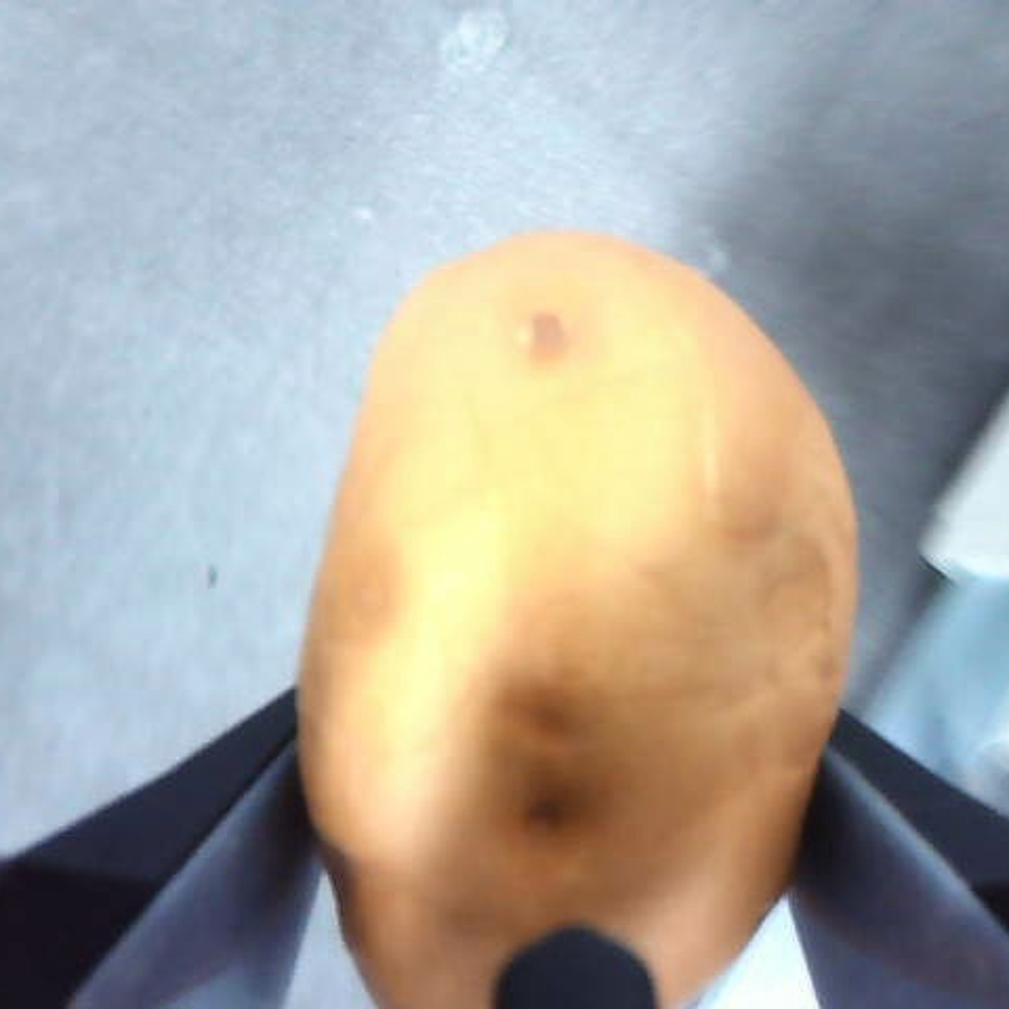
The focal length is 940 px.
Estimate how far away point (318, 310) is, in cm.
26.3
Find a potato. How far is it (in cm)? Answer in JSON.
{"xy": [572, 673], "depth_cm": 8.0}
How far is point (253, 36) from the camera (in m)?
0.263
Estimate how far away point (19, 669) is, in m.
0.254
